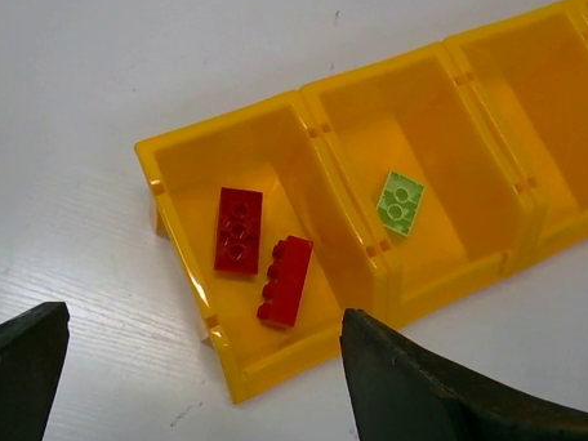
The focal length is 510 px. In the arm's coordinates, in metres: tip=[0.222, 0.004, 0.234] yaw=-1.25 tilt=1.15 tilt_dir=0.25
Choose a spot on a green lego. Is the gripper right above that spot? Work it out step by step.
Green lego: at (400, 197)
Going straight down, the gripper lands at: (171, 363)
Gap right in the image ≈ 0.177 m
Gap up in the image ≈ 0.130 m
Image right, in the arm's axes = (cos(yaw), sin(yaw)) = (cos(-1.25), sin(-1.25)) = (0.315, -0.949)
Image up, in the arm's axes = (-sin(yaw), cos(yaw)) = (0.949, 0.315)
Move = gap right * image right + gap up * image up = 0.177 * (0.315, -0.949) + 0.130 * (0.949, 0.315) = (0.179, -0.127) m
Goal = tip + move = (0.222, 0.004) + (0.179, -0.127) = (0.401, -0.123) m
Length of the move = sqrt(0.179^2 + (-0.127)^2) = 0.219 m
Lined up (within 0.02 m)? 0.219 >= 0.02, so no
